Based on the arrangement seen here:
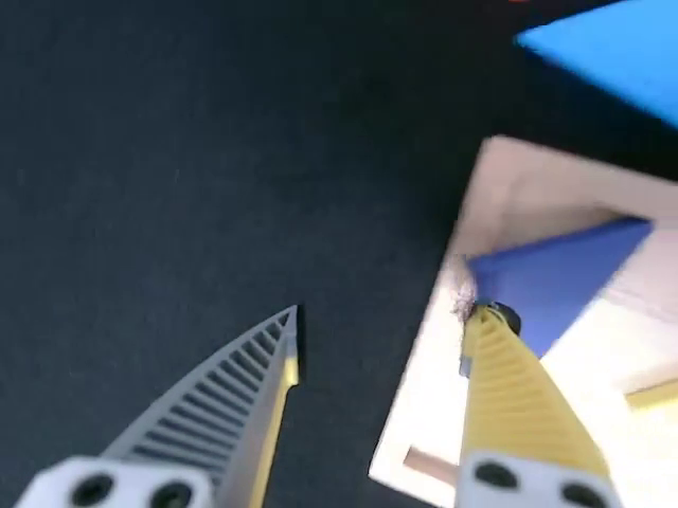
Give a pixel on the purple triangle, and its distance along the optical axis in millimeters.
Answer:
(557, 279), 124 millimeters

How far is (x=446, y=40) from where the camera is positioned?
0.116 metres

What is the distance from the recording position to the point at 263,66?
12.9 centimetres

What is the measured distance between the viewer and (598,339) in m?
0.130

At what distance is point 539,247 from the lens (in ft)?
0.403

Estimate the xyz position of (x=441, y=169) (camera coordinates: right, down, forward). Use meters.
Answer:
(0.030, -0.020, 0.126)

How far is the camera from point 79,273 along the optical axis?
167 mm

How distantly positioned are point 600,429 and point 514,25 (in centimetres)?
11.3

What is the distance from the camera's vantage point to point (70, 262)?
166 millimetres

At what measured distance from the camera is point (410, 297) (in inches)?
5.54

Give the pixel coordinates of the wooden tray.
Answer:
(507, 176)

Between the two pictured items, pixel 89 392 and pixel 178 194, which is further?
pixel 89 392

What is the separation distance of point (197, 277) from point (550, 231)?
0.344 ft

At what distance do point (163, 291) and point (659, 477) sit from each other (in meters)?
0.160

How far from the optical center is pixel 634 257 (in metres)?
0.121

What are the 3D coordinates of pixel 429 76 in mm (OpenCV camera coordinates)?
(25, -42, 119)

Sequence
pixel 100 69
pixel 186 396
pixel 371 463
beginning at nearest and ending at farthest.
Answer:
pixel 186 396 < pixel 100 69 < pixel 371 463

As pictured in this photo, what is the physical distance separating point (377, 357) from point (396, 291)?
0.023m

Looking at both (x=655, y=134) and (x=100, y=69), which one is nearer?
(x=655, y=134)
